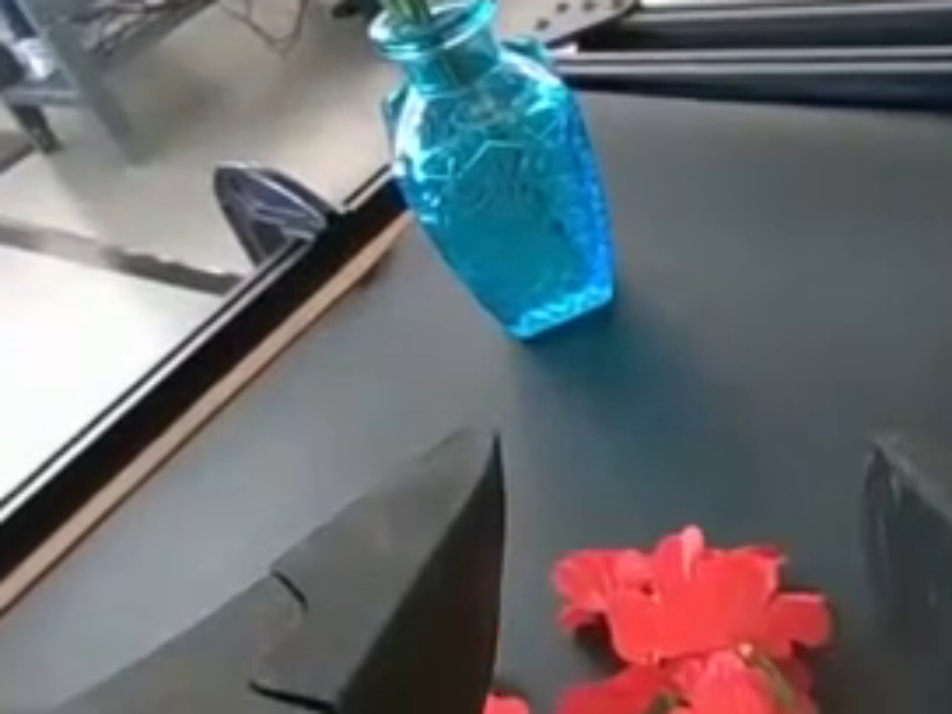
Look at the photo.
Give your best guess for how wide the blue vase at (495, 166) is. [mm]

About 66 mm.

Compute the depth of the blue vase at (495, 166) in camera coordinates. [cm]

The depth is 38.7 cm.

